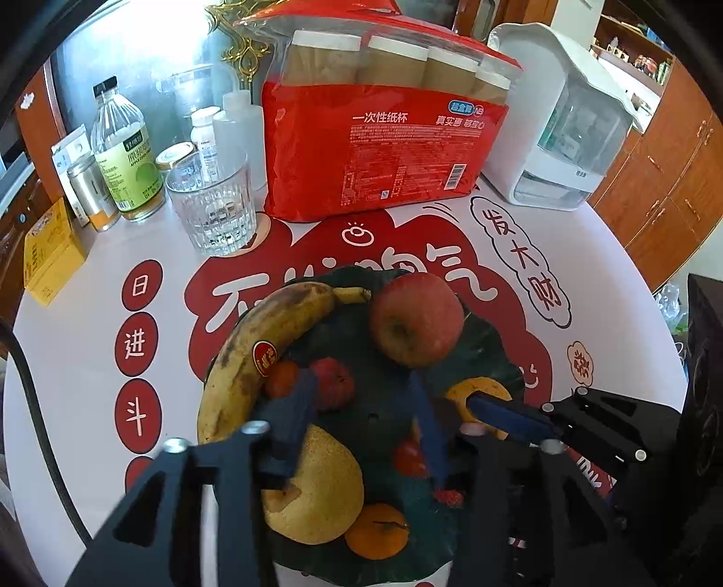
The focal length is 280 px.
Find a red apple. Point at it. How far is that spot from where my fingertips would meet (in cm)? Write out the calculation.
Where the fingertips would meet: at (359, 378), depth ~ 13.1 cm
Red apple: at (415, 314), depth ~ 17.3 cm
Ahead = object depth - fingertip depth = 17.3 - 13.1 = 4.2 cm
Right of the fingertips ~ 3.5 cm
Down from the fingertips ~ -2.9 cm
Distance = sqrt(ahead**2 + right**2 + down**2) = sqrt(4.2**2 + 3.5**2 + (-2.9)**2) = 6.2 cm
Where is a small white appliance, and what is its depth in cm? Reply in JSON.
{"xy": [553, 161], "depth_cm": 27.4}
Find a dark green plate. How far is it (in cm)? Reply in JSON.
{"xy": [375, 422], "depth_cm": 18.4}
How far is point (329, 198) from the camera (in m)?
0.26
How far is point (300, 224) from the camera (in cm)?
28.5
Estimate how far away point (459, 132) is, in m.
0.24
